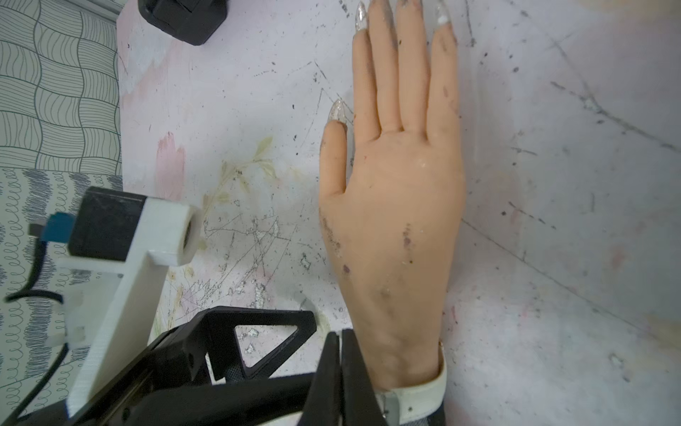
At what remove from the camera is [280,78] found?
0.217 metres

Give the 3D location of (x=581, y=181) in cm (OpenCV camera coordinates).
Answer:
(10.8, -1.1, 10.6)

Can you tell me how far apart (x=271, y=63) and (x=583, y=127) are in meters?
0.227

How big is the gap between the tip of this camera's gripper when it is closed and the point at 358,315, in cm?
3.5

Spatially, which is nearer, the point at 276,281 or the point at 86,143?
the point at 276,281

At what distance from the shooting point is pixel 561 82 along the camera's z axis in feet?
0.356

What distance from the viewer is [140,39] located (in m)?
0.430

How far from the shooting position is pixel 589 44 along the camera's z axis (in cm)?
10.3

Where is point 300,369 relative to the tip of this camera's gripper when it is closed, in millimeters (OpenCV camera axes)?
(-32, 81, 114)

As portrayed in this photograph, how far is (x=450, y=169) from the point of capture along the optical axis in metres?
0.112

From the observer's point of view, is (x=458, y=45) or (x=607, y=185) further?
(x=458, y=45)

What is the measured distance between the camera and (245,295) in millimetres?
256

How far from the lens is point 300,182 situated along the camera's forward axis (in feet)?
0.672

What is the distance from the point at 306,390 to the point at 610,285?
134 mm

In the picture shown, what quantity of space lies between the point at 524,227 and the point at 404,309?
70 mm

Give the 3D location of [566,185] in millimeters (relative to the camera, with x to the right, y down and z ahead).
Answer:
(105, -10, 108)

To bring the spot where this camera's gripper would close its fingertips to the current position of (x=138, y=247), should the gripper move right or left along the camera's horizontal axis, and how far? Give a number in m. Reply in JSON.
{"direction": "left", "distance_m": 0.092}

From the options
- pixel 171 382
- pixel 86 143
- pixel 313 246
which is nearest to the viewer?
pixel 171 382

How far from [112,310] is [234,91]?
225 millimetres

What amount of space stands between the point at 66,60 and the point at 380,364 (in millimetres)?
756

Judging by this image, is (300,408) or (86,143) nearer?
(300,408)

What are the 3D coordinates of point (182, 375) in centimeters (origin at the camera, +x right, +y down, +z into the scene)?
(-8.0, 8.0, 12.2)

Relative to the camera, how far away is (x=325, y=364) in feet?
0.245

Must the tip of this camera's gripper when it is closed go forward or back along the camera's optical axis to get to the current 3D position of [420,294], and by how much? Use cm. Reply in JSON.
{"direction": "forward", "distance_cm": 2.1}

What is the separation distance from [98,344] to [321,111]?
0.177 metres

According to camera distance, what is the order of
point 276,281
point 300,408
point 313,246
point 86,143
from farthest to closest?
point 86,143 → point 276,281 → point 313,246 → point 300,408

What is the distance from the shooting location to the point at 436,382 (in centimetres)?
11.9
